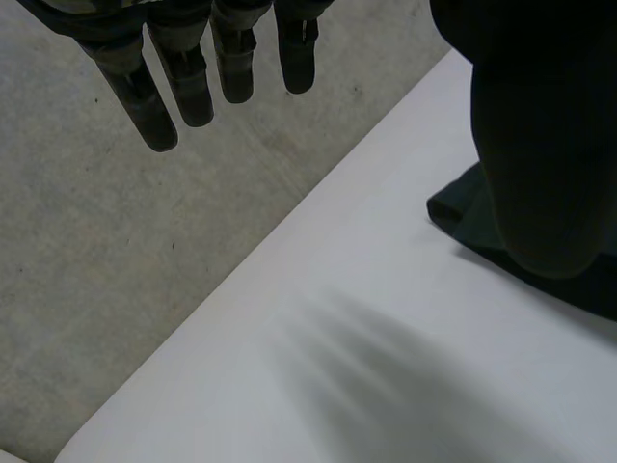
Input: Check which of pixel (500,285) and pixel (434,225) is farther from the camera. Use a full sentence.
Output: Of the two, pixel (500,285) and pixel (434,225), the farther is pixel (434,225).
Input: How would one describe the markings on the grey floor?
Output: The grey floor has a mottled look with small dark specks scattered across it.
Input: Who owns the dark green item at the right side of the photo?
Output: Cannot be determined from the photo.
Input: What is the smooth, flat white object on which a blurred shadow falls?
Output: A white table.
